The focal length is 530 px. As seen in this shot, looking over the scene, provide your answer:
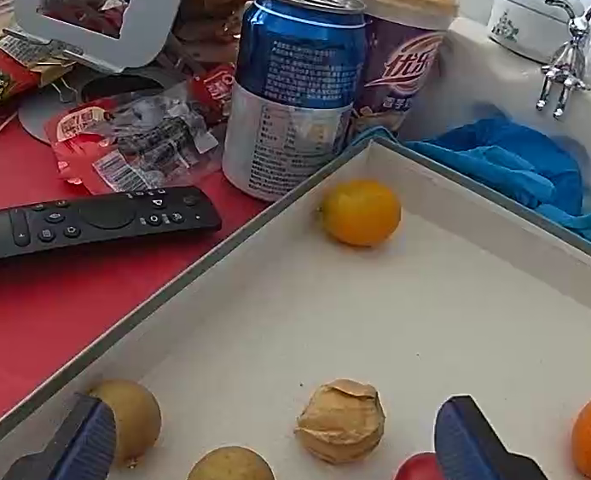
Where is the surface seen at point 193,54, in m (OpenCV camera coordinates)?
(-0.076, -0.141, 0.375)

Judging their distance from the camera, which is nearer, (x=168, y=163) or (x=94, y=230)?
(x=94, y=230)

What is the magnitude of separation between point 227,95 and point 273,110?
0.09 meters

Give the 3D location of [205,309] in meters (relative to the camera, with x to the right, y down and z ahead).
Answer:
(-0.035, 0.027, 0.200)

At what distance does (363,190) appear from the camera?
0.25 metres

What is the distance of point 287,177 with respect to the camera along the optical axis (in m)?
0.27

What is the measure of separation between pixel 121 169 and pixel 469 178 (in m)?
0.19

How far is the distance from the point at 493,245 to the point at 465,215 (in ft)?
0.08

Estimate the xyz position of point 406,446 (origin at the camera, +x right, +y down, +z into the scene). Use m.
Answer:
(0.041, 0.074, 0.177)

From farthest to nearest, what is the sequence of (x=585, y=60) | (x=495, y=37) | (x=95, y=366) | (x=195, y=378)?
(x=495, y=37)
(x=585, y=60)
(x=195, y=378)
(x=95, y=366)

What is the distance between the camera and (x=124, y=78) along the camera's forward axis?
0.35 m

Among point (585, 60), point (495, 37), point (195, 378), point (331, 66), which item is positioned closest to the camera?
point (195, 378)

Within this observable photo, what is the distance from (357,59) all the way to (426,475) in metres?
0.19

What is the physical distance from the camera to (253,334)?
20.6 cm

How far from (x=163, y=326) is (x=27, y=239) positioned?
0.08 metres

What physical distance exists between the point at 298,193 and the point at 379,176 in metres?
0.08

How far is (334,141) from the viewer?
26.9 centimetres

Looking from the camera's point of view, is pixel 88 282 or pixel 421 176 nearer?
pixel 88 282

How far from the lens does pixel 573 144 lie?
0.956ft

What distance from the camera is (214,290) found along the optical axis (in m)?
0.20

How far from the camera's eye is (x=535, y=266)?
0.892 ft

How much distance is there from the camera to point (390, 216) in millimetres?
252

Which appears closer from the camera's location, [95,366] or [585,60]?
[95,366]
